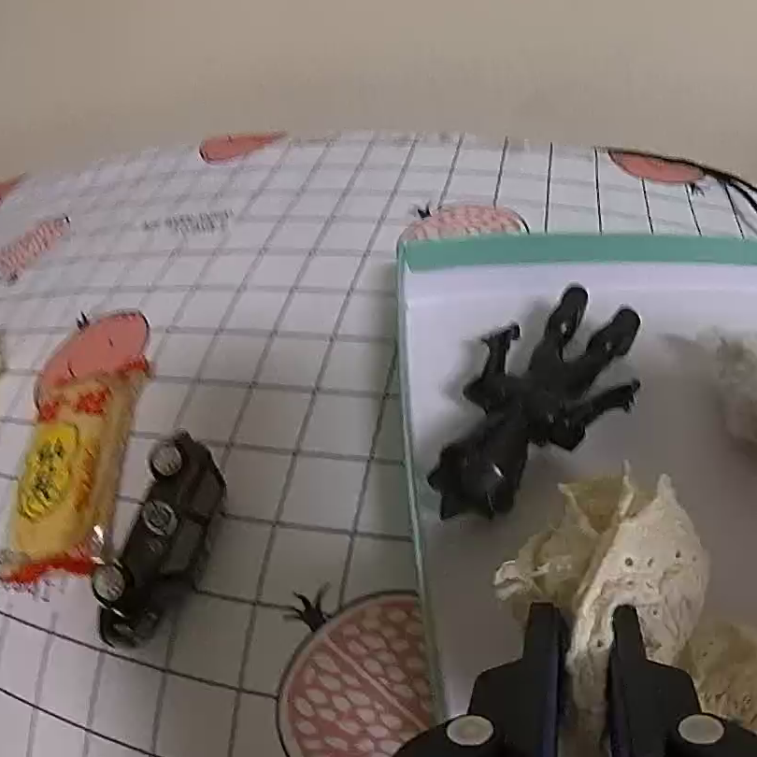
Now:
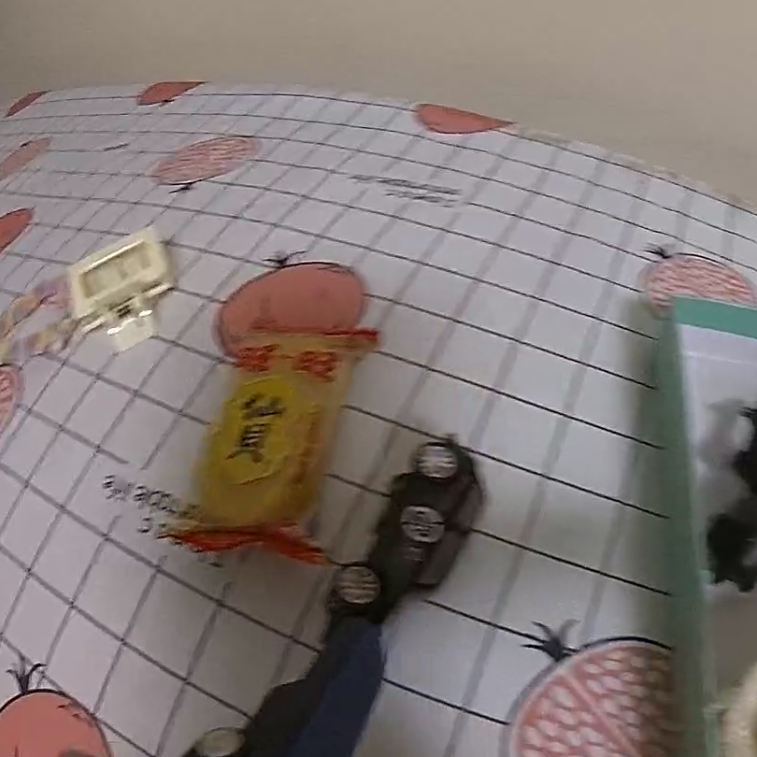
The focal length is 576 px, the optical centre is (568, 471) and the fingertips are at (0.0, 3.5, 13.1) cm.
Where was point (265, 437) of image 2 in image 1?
[52, 476]
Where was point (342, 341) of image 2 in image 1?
[115, 376]
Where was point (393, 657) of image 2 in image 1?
[176, 649]
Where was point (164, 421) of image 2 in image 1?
[2, 489]
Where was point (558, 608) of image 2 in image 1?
[313, 576]
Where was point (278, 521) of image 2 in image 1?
[71, 546]
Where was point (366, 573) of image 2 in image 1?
[115, 572]
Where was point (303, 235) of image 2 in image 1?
[101, 292]
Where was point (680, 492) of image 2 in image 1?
[406, 435]
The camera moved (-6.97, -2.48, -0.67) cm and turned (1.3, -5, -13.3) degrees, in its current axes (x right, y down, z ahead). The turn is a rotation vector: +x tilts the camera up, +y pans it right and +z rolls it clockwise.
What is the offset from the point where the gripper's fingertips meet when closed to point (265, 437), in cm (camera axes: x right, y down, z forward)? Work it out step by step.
Match in image 1: (52, 476)
Lens distortion: too large to triangulate
Depth by eye ≈ 16.4 cm
Right of the camera ≈ -9.6 cm
Down from the camera ≈ -1.1 cm
From the fingertips = (right, down, depth) - fingertips = (-9.6, -1.1, 16.4) - (0.0, 3.5, 13.1) = (-9.6, -4.6, 3.3) cm
Between the fingers? no
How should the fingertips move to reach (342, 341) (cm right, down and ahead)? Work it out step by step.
Match in image 1: (115, 376)
Lens distortion: too large to triangulate
Depth by eye ≈ 19.9 cm
Right of the camera ≈ -8.4 cm
Down from the camera ≈ -4.9 cm
From the fingertips = (right, down, depth) - fingertips = (-8.4, -4.9, 19.9) - (0.0, 3.5, 13.1) = (-8.4, -8.4, 6.8) cm
Between the fingers? no
